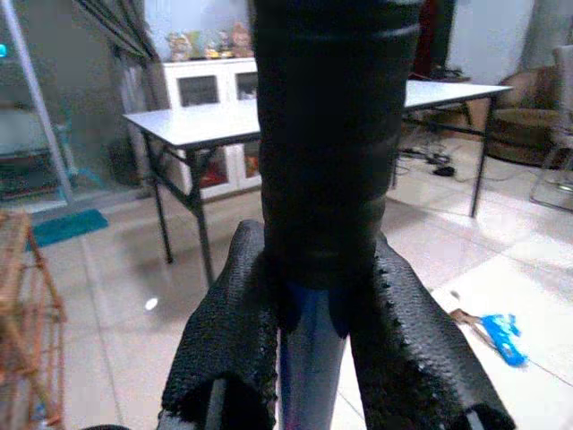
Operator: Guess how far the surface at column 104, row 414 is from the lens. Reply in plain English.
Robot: The distance between the lens and the surface at column 104, row 414 is 1023 millimeters.
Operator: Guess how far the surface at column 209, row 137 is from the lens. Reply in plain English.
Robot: The distance between the lens and the surface at column 209, row 137 is 1003 millimeters.
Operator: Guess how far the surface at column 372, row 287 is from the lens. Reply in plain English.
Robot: The distance between the lens and the surface at column 372, row 287 is 75 millimeters.
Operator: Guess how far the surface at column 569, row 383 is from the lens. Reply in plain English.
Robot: The distance between the lens and the surface at column 569, row 383 is 1040 millimeters.
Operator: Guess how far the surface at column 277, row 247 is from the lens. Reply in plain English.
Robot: The distance between the lens and the surface at column 277, row 247 is 75 millimeters.
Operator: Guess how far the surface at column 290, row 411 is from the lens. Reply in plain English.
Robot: The distance between the lens and the surface at column 290, row 411 is 107 millimeters.
